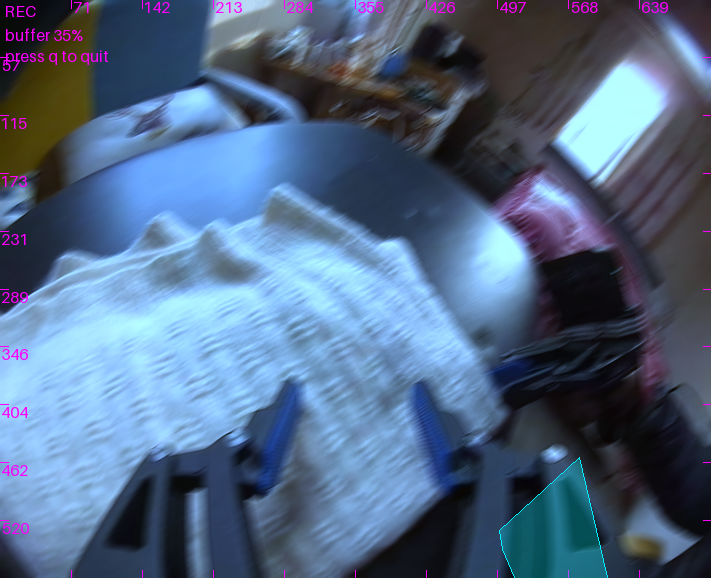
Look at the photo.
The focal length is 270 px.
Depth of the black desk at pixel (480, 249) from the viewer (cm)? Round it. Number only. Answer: 39
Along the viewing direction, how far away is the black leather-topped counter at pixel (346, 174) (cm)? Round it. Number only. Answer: 36
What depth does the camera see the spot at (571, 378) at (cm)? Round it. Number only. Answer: 14
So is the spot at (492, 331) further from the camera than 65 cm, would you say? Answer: no
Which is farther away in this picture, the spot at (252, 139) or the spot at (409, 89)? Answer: spot at (409, 89)
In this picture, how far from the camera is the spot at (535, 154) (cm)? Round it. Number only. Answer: 181
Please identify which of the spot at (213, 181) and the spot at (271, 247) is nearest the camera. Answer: spot at (271, 247)
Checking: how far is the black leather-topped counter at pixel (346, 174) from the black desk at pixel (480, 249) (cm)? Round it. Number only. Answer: 24
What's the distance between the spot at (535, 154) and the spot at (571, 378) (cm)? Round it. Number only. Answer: 272
